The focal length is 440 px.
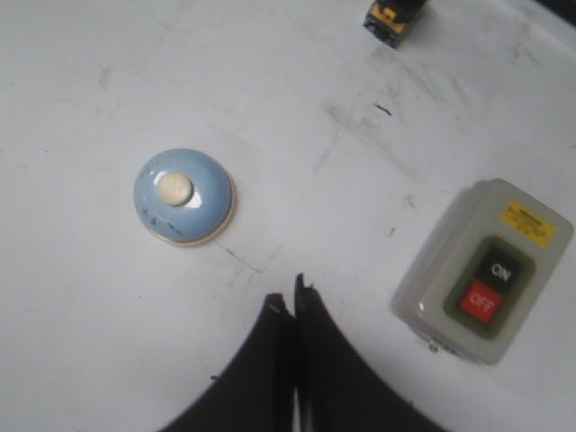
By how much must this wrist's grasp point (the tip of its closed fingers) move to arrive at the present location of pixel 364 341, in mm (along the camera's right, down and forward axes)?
(48, 56, 171)

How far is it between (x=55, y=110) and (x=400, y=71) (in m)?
0.237

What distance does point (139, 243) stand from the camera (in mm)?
289

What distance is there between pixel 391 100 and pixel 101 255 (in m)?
0.222

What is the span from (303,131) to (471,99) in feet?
0.397

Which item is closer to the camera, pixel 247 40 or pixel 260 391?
pixel 260 391

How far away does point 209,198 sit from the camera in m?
0.261

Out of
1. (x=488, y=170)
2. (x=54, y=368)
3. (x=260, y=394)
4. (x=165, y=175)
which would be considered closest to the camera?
(x=260, y=394)

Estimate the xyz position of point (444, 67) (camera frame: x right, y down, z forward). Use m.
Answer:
(0.113, -0.098, 0.317)

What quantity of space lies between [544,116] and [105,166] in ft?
1.000

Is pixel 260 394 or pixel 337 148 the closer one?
pixel 260 394

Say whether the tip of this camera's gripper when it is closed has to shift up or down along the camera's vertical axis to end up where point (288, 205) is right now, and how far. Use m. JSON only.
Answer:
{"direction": "up", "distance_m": 0.032}

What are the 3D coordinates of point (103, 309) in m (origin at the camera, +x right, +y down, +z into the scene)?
(-0.114, 0.065, 0.282)

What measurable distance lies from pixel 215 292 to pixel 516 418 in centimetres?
20.8

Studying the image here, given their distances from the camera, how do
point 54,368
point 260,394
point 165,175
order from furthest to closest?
point 54,368 → point 165,175 → point 260,394

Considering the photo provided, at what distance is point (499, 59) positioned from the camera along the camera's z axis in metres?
0.320

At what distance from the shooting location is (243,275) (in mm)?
290

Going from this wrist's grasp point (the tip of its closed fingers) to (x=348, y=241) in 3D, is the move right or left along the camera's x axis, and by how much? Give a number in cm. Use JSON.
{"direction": "right", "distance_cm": 3.9}

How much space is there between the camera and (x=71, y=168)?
29.4cm

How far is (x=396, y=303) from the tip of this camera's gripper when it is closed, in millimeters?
173

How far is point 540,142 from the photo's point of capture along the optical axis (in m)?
0.313

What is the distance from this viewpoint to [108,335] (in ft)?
0.917

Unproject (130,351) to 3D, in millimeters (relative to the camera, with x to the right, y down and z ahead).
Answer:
(-97, 91, 279)

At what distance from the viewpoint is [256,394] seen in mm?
70

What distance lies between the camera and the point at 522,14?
0.325 metres

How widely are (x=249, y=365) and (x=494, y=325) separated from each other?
0.668 ft

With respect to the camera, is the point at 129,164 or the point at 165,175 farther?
the point at 129,164
